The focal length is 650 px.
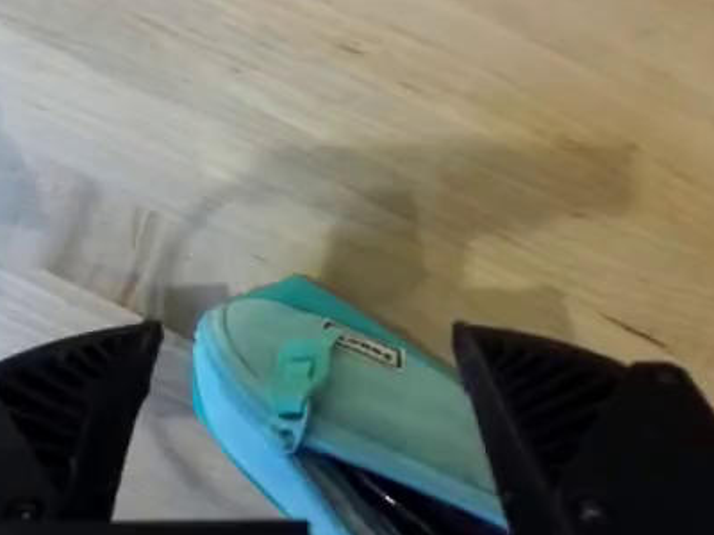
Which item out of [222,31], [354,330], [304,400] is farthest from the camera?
[222,31]

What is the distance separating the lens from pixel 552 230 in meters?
0.291

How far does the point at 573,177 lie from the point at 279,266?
0.435ft

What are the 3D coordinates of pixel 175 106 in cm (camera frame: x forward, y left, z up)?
(28.3, 8.0, 7.1)

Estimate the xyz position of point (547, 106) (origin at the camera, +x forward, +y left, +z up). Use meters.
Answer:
(0.289, -0.081, 0.069)

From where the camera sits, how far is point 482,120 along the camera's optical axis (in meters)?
0.288

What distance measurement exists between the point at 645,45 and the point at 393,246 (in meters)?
0.135

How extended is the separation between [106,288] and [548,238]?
0.646 feet

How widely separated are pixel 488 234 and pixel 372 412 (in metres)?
0.113

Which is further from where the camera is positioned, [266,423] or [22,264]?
[22,264]

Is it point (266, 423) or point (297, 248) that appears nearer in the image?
point (266, 423)

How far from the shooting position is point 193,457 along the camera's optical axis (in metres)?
0.291

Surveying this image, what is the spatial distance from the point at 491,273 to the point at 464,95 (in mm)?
78

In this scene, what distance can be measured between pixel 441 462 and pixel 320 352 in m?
0.054

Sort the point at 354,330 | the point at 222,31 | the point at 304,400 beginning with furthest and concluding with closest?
the point at 222,31 → the point at 354,330 → the point at 304,400

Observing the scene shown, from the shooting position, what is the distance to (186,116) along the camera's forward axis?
0.284 meters

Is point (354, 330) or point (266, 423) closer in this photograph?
point (266, 423)

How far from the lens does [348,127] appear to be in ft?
0.939

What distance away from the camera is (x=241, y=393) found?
0.696 ft

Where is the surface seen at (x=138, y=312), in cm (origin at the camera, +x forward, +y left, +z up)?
(28.7, 9.9, -2.1)

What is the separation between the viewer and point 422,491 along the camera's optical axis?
20.5 cm

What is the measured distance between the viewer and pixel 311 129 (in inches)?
11.25

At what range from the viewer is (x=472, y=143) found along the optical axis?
0.288 meters
